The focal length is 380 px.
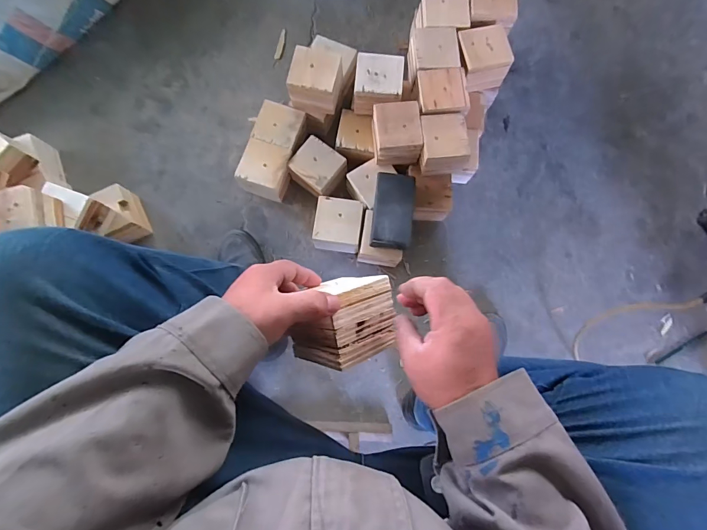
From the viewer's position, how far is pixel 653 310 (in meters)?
0.77

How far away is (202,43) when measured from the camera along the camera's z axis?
0.96 meters

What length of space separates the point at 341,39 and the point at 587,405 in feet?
3.11

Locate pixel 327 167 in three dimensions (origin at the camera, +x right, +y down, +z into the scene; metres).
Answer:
(-0.054, -0.203, 0.788)

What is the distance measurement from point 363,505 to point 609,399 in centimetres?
28.3

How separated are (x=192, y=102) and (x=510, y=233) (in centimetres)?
81.1

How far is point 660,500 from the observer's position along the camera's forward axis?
306 mm

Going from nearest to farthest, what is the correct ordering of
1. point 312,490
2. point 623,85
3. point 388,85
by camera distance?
point 312,490
point 388,85
point 623,85

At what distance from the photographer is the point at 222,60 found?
934 mm

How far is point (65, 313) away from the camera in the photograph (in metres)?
0.32

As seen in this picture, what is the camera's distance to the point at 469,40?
75.4cm

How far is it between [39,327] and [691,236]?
1.15 meters

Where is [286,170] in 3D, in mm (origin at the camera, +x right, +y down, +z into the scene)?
(-141, -197, 792)

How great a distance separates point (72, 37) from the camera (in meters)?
0.93

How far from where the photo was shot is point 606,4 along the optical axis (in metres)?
1.00

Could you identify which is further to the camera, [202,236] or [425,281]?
[202,236]

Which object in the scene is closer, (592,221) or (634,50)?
(592,221)

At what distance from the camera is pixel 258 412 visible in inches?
15.00

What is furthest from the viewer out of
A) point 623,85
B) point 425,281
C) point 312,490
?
point 623,85

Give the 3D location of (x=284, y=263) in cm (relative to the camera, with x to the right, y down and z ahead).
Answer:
(-7.3, -0.2, 40.1)

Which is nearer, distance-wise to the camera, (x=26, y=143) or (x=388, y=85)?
(x=388, y=85)

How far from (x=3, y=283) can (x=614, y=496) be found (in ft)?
1.75

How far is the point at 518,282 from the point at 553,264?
3.50 inches
